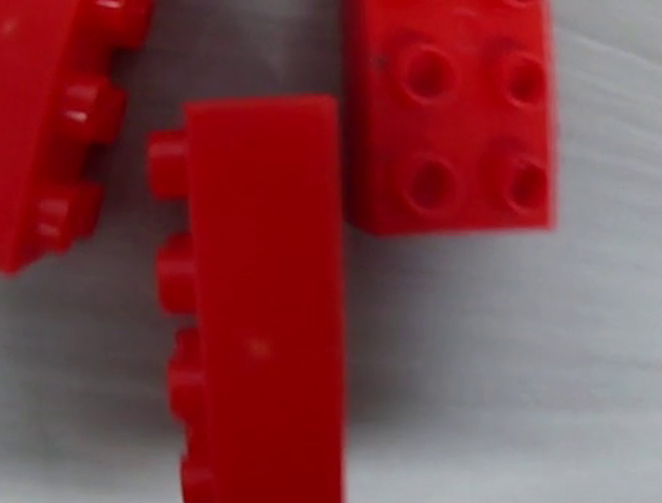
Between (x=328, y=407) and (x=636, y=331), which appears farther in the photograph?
(x=636, y=331)

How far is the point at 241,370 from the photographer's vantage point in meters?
0.08

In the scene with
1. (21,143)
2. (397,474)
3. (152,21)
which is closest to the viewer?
(21,143)

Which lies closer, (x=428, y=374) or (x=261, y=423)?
(x=261, y=423)

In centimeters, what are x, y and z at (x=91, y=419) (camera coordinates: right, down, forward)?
(-4.5, 3.1, 10.8)

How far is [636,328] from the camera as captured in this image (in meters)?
0.13

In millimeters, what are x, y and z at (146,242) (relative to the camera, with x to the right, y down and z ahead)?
(-32, -2, 106)

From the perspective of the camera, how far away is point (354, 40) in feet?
0.32

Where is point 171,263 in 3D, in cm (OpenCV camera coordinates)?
(-2.1, 0.1, 8.0)

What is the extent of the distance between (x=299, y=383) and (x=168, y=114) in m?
0.05

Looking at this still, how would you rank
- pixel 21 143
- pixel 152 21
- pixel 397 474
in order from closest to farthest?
pixel 21 143 → pixel 152 21 → pixel 397 474

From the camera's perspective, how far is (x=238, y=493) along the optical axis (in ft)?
0.27

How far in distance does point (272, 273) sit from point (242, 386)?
15 mm

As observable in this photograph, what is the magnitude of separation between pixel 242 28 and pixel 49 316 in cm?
6.2

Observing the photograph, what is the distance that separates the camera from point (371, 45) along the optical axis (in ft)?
0.29

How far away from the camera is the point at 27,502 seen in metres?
0.11

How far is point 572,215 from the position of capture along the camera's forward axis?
119 millimetres

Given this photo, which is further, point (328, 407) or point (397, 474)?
point (397, 474)

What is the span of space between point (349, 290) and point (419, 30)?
0.05 meters

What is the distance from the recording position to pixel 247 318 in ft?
0.26

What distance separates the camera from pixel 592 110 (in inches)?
4.62

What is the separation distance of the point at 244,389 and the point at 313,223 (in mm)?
23
